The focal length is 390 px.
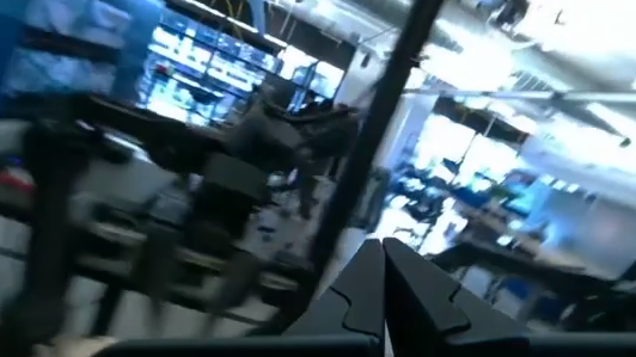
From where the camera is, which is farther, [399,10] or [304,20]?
[304,20]

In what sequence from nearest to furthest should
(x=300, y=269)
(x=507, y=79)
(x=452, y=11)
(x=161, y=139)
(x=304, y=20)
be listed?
1. (x=300, y=269)
2. (x=161, y=139)
3. (x=452, y=11)
4. (x=507, y=79)
5. (x=304, y=20)

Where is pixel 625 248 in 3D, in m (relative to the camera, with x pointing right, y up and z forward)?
(3.242, -0.743, 3.831)

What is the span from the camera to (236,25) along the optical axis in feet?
15.737

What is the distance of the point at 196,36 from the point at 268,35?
85.2 centimetres

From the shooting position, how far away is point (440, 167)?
4.810m

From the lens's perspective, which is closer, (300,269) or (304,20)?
(300,269)

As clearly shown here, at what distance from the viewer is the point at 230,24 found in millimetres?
4778

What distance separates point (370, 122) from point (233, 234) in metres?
0.283

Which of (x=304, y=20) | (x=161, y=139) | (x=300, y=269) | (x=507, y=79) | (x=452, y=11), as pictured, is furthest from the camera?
(x=304, y=20)

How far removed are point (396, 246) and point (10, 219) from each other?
39.68 inches

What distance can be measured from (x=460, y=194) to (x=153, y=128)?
474.4 cm

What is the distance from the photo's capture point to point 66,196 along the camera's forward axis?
1.825 ft

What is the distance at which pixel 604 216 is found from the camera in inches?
159.41

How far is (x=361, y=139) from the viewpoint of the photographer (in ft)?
1.806

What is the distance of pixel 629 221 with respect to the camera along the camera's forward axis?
12.814 feet

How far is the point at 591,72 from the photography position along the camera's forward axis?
3826mm

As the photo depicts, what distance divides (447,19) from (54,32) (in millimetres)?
3995

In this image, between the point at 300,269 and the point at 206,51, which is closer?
the point at 300,269

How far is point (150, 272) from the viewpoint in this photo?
11.99 inches

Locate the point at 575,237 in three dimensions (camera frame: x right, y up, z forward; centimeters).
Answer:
(288.6, -65.6, 412.3)

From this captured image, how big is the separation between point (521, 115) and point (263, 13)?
341.3 cm

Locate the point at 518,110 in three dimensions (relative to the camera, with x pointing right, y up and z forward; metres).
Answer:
(2.469, 0.840, 4.616)
